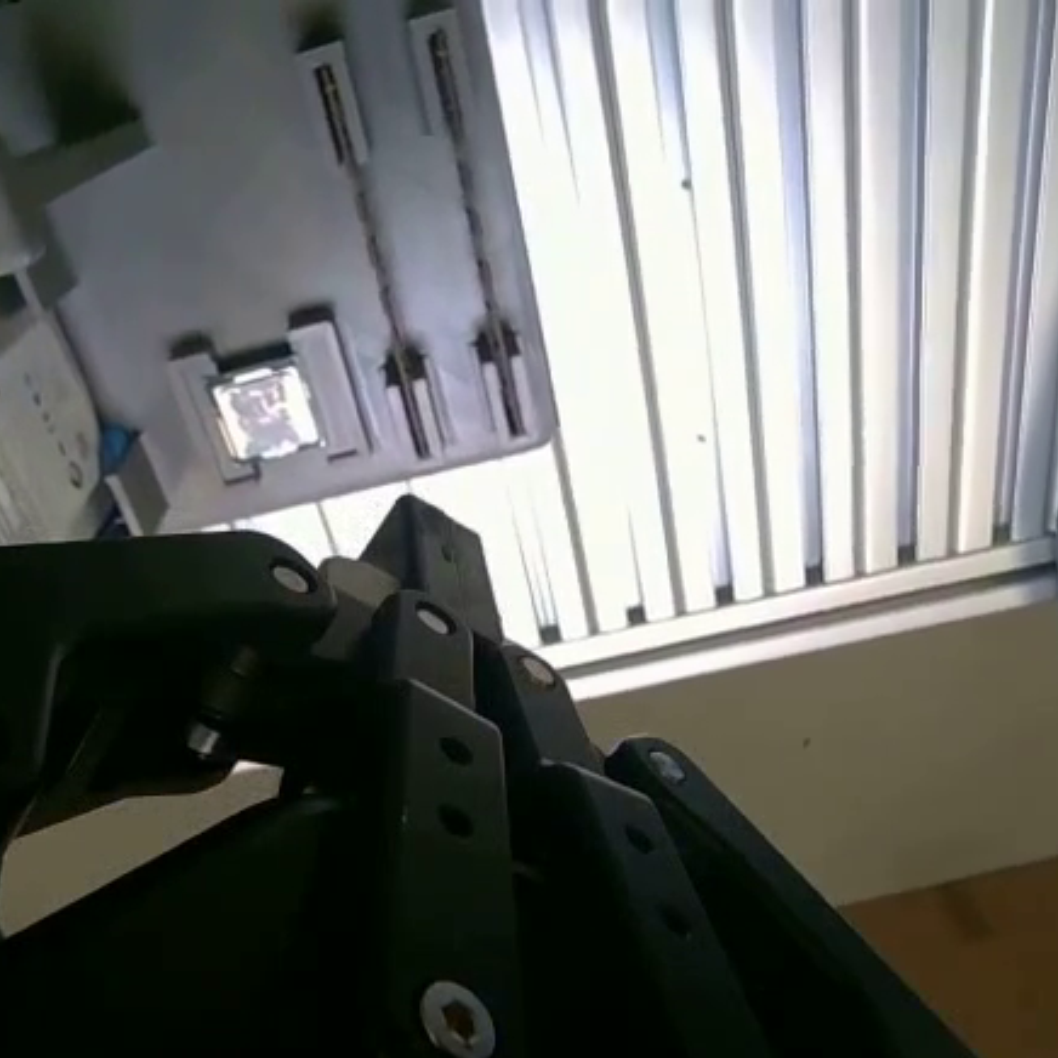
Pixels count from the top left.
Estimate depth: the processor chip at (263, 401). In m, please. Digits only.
0.358
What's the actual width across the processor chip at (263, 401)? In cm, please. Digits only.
3.6
